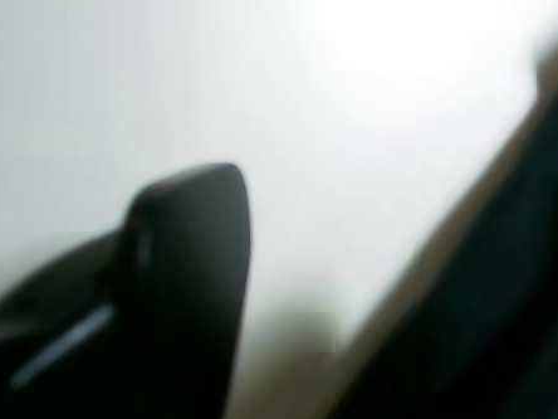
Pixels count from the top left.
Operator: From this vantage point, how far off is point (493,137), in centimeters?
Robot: 18.0
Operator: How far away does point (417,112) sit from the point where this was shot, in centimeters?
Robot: 17.7
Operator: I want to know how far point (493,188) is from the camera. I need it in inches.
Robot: 7.0
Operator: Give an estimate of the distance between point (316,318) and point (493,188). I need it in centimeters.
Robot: 6.0
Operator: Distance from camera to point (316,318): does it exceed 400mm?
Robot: Nope
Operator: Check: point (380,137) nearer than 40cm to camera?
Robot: Yep
